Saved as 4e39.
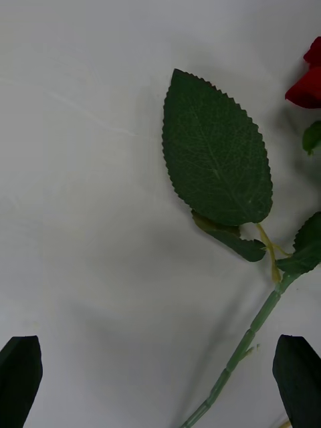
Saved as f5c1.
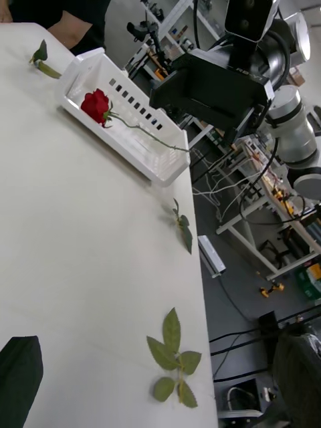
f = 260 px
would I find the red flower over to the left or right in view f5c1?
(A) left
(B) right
(A)
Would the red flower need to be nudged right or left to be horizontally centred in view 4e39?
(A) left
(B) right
(A)
